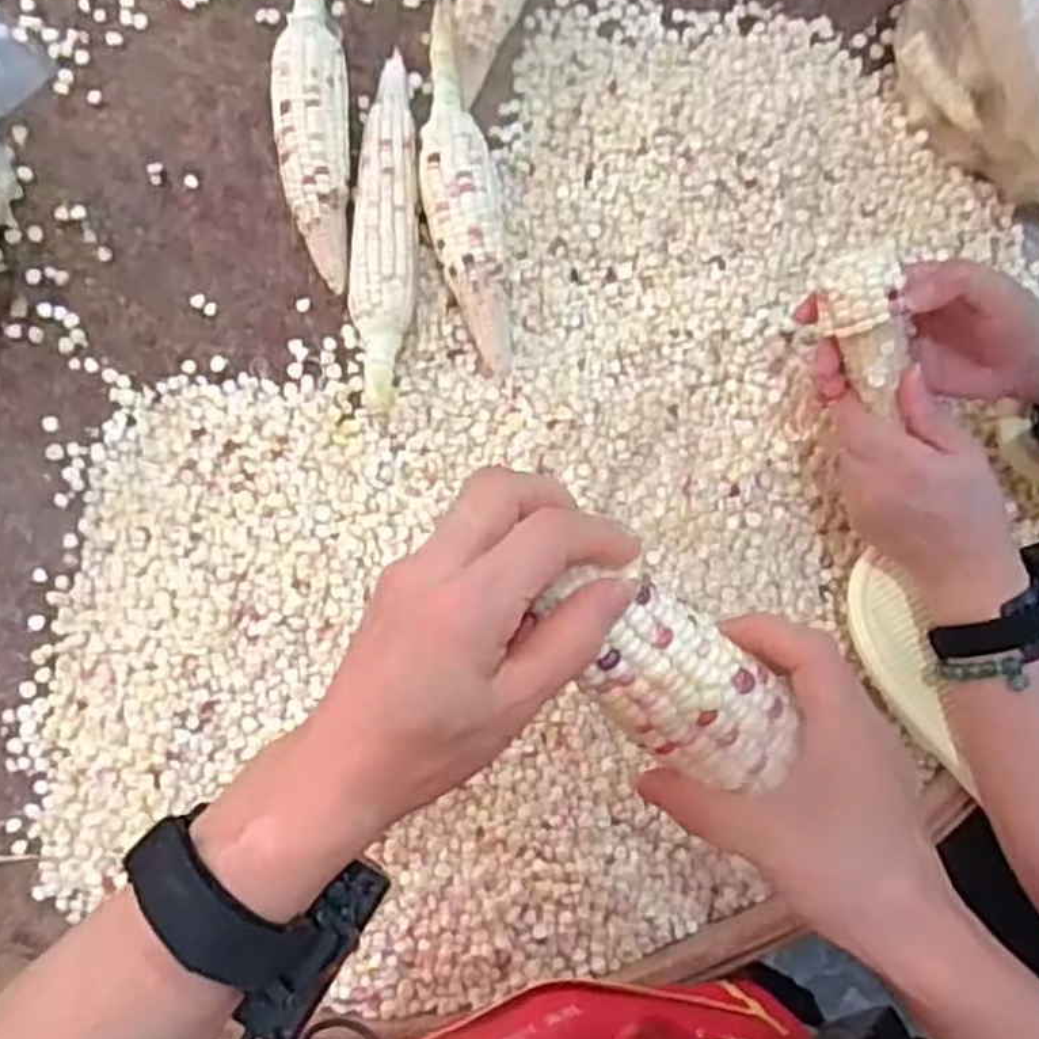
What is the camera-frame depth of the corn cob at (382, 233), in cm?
63.0
